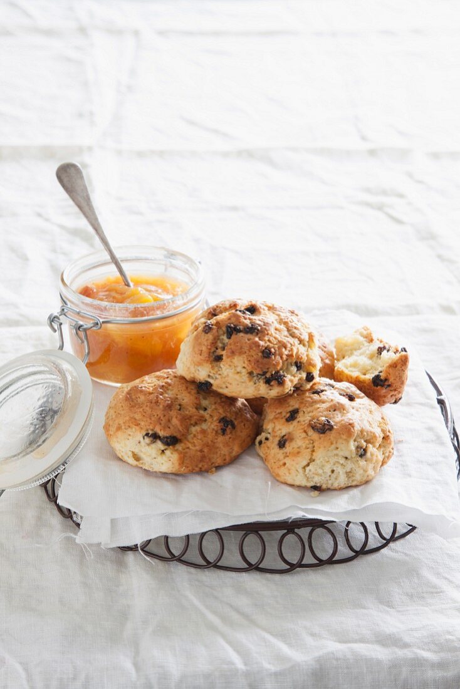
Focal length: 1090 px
how long the scone at (177,425) in real life
Answer in inches.
3.2 inches.

Test: the glass jar at (128,324) width greater than 2.1 inches? Return a boolean.
True

Distance from camera: which is greater, the jar glass rim at (135,255) or the scone at (177,425)?
The jar glass rim.

From the image, estimate how long the jar glass rim at (135,255) really is. Answer in inches.
3.6 inches.

How far does the jar glass rim at (135,255) sit from the broken scone half at (371,366)? Answer in inches.
7.3 inches.

